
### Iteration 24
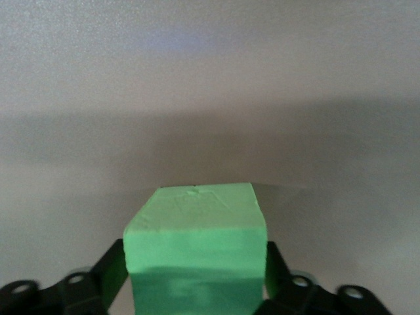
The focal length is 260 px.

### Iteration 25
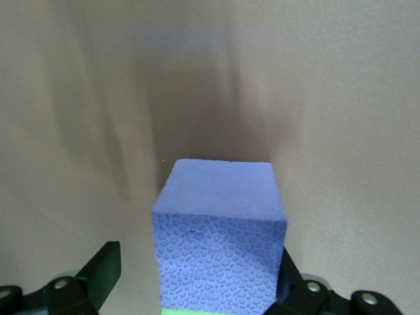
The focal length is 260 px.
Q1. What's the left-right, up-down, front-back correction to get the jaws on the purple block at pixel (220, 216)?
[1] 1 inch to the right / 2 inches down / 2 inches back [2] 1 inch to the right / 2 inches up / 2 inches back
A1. 2

